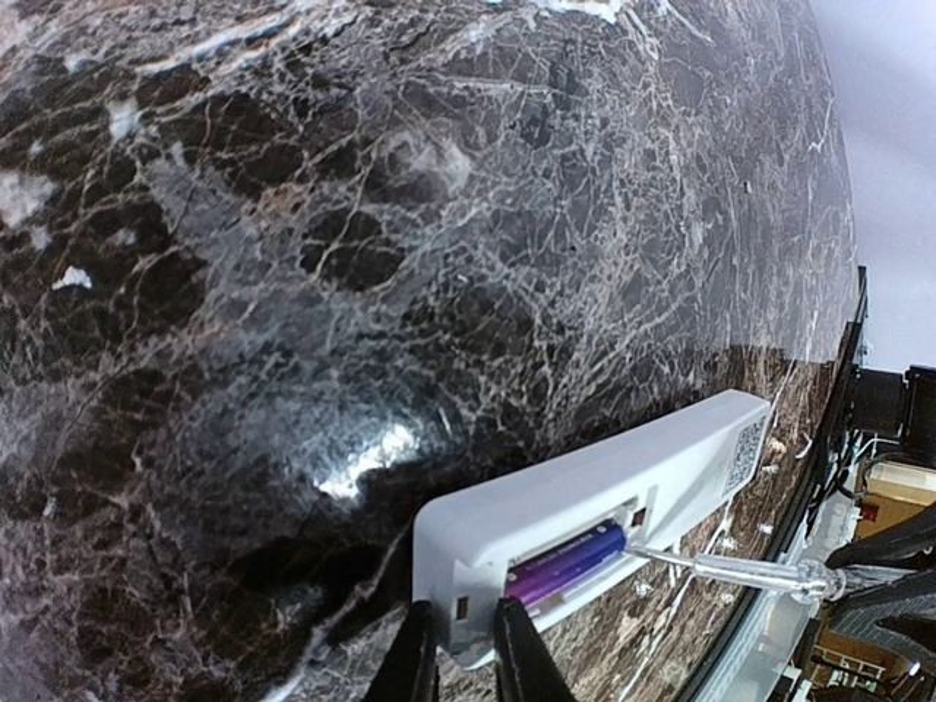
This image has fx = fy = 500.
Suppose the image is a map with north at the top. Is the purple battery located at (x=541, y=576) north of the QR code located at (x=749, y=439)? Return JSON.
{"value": "no"}

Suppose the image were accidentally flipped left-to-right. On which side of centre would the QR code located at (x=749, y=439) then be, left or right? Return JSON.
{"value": "left"}

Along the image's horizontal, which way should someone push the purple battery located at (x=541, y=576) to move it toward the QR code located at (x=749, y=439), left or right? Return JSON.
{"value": "right"}

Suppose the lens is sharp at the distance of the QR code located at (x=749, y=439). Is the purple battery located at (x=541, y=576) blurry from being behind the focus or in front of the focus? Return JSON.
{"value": "in front of the focus"}

